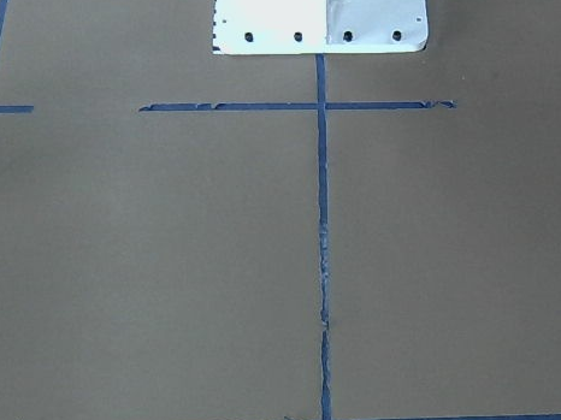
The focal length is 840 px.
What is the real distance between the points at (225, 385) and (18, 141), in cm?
39.2
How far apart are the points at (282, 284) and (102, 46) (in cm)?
39.4
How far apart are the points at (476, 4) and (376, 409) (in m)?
0.567
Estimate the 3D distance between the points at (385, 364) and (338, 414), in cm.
7.3
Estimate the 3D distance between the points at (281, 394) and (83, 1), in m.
0.587
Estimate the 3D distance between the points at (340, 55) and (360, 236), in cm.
25.3
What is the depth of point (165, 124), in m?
0.976
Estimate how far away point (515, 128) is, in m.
1.004
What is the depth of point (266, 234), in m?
0.920
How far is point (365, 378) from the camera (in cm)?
85.7
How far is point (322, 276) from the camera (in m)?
0.906
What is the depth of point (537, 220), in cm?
94.6
